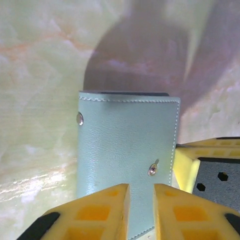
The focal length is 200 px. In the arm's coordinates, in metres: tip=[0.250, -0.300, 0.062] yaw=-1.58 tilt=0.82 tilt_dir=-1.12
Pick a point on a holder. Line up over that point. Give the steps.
Holder: at (124, 145)
Spot straight below the gripper: (107, 163)
Error right in the image: about 0.012 m
Error up in the image: about 0.009 m
Image right, in the arm's axes = (cos(yaw), sin(yaw)) = (cos(-1.58), sin(-1.58)) = (-0.009, -1.000)
Image up, in the arm's axes = (-sin(yaw), cos(yaw)) = (1.000, -0.009)
Move = error right * image right + error up * image up = 0.012 * (-0.009, -1.000) + 0.009 * (1.000, -0.009) = (0.009, -0.012) m
New position = tip + move = (0.250, -0.300) + (0.009, -0.012) = (0.259, -0.312) m
Length of the move = sqrt(0.009^2 + (-0.012)^2) = 0.015 m
Lined up before moving (within 0.02 m)? 0.015 < 0.02, so yes
